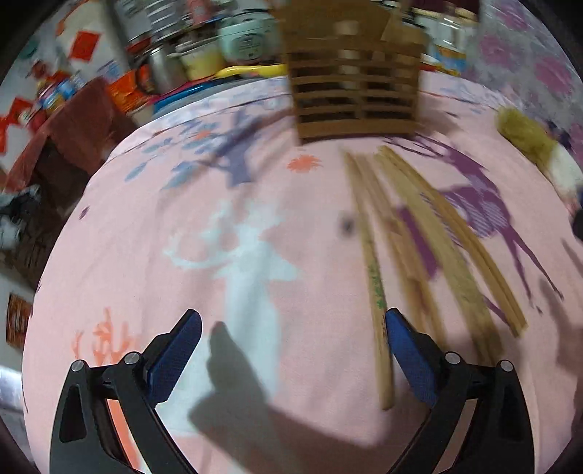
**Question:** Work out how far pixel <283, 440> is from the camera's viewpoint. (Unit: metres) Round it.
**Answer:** approx. 0.08 metres

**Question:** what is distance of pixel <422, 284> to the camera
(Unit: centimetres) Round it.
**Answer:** approx. 12 centimetres

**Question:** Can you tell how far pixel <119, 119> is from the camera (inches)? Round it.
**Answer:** approx. 48 inches

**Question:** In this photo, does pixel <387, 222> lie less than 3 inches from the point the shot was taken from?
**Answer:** no

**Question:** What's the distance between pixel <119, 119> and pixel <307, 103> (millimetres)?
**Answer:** approx. 2032 millimetres

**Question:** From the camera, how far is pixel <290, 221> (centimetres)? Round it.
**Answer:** approx. 16 centimetres

